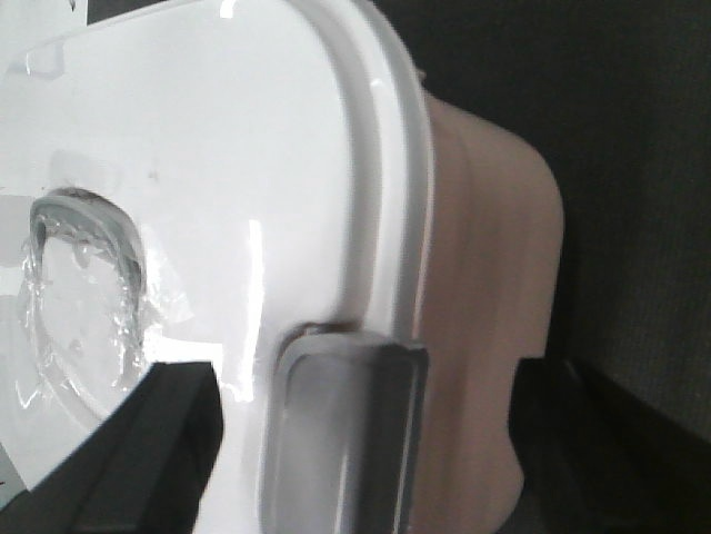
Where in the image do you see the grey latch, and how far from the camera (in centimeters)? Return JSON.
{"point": [339, 446], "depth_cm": 11.7}
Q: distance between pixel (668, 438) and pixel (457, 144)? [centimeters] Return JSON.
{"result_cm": 10.1}
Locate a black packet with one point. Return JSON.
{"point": null}
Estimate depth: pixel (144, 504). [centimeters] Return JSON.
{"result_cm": 6.9}
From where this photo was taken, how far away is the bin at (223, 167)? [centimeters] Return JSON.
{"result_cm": 15.1}
